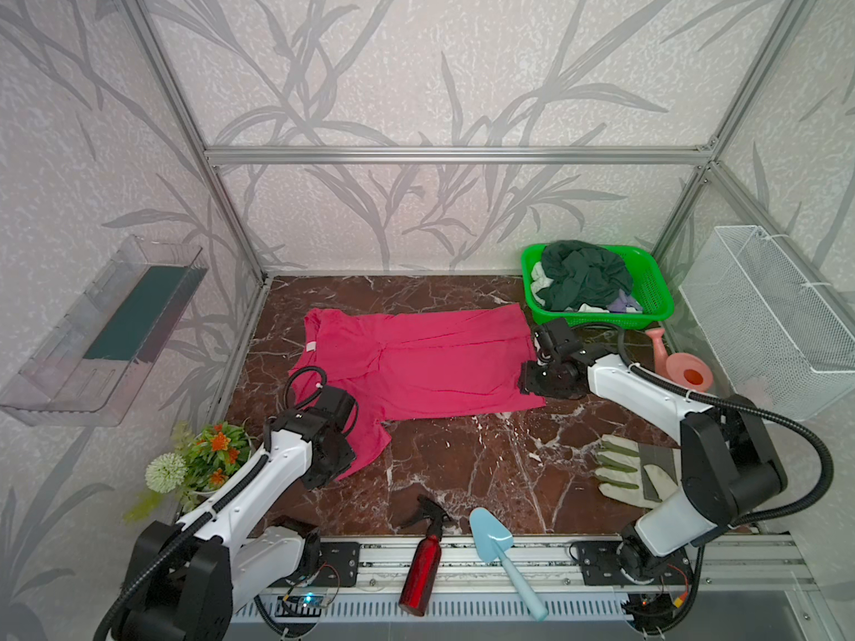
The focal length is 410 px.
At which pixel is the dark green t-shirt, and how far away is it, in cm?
(582, 272), 106.5 cm
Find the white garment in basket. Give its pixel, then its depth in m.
(540, 280), 1.186 m
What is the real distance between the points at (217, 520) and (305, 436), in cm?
15.7
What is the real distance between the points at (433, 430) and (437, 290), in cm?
43.8
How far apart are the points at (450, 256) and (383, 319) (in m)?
0.297
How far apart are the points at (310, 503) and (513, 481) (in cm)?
41.7
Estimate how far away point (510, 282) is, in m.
1.229
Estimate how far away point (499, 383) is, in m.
0.994
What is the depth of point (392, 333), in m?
1.116
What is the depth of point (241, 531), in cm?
45.9
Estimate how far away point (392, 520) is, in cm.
80.3
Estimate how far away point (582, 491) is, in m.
0.841
